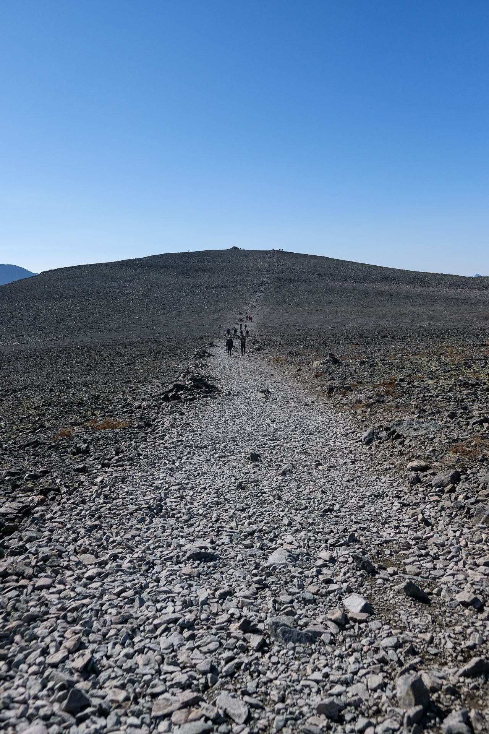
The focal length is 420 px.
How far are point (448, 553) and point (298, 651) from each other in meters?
3.92

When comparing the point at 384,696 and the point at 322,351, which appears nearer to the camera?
the point at 384,696

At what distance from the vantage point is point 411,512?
32.6ft

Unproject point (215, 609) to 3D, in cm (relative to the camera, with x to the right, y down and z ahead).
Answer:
(-47, 391, 682)

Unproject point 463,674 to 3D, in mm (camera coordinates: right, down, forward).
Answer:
(2783, 3899, 5363)

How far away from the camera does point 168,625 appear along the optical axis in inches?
254

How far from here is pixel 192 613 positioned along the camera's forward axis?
6707 millimetres

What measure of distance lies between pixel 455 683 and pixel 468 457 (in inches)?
295

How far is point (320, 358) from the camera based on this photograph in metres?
35.5

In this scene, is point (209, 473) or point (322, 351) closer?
point (209, 473)

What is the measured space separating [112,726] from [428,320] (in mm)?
68640

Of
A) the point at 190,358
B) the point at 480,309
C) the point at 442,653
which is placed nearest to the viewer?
the point at 442,653

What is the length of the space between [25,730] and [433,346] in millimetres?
38822

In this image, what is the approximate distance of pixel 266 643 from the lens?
6121 mm

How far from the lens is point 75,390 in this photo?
2686 centimetres

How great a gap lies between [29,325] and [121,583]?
242 feet

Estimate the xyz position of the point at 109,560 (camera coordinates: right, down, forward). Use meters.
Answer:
(-2.64, 3.77, 8.22)

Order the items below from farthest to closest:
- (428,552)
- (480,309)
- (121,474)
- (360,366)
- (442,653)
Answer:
(480,309), (360,366), (121,474), (428,552), (442,653)

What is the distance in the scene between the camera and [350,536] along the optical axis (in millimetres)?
8781

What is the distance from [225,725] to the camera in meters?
4.89

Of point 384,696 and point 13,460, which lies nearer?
point 384,696

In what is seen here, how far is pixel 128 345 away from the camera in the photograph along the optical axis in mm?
52344

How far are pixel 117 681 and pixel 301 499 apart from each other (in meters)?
6.29
